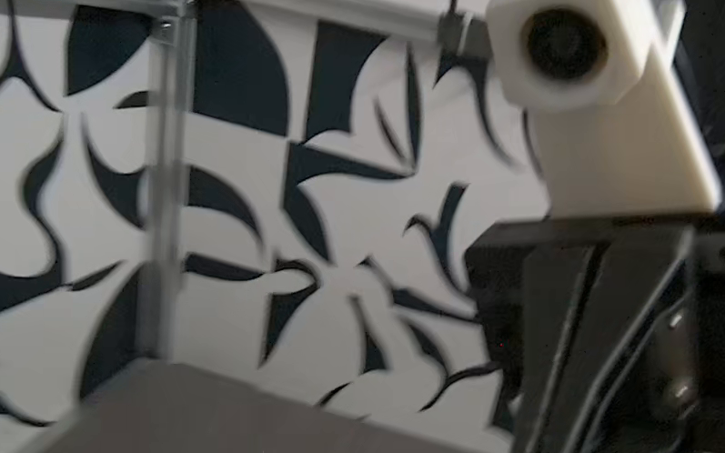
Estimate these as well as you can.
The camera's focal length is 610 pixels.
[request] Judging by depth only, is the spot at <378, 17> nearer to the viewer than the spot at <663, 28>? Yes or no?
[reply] no
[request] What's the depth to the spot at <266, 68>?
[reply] It's about 77.0 centimeters away.
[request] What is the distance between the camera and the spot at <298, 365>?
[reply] The spot at <298, 365> sits about 84.0 centimeters away.
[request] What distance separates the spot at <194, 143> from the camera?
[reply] 80.9 centimeters.
